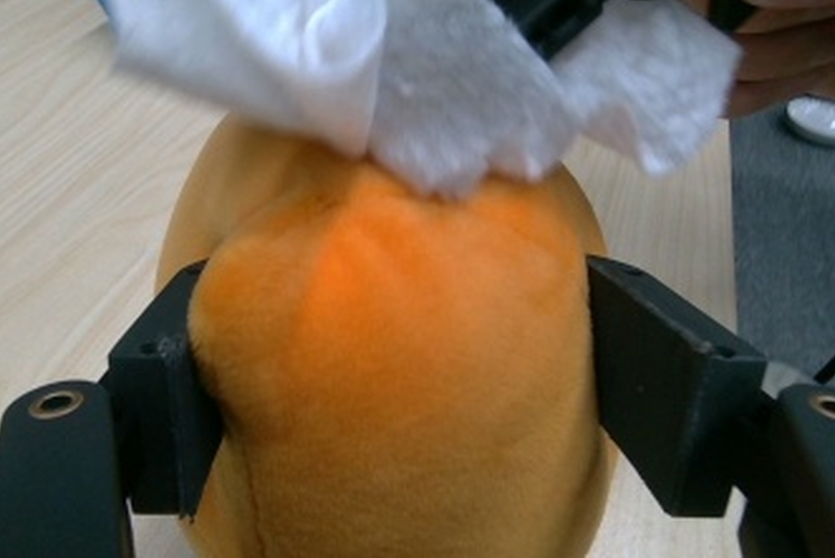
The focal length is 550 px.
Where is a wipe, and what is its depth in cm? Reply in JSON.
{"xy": [356, 46], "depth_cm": 6.0}
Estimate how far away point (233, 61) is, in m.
0.063
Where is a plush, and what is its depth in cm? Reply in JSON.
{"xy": [389, 316], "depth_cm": 6.8}
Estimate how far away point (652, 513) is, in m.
0.161
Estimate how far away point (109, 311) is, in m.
0.212
